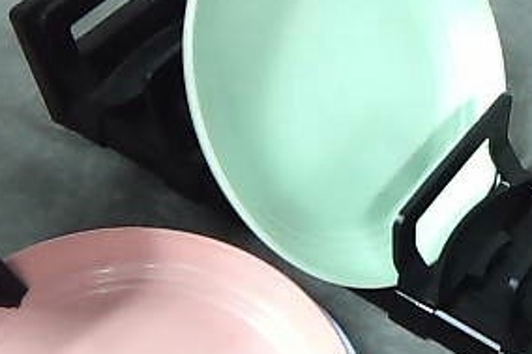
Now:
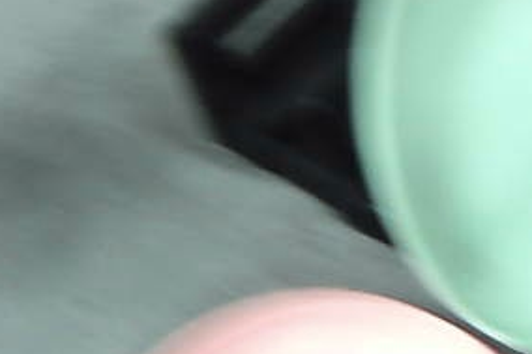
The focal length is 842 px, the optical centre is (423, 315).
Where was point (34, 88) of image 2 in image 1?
out of view
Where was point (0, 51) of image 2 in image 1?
out of view
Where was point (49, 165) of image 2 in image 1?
out of view
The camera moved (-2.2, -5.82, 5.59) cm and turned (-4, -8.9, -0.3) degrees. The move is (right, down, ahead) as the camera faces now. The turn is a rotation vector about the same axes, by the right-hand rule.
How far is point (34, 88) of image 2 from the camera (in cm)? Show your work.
Same point in image 1: out of view, so can't triangulate
Estimated depth ≈ 49.9 cm
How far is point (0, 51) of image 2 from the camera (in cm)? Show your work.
Same point in image 1: out of view, so can't triangulate
Estimated depth ≈ 51.5 cm
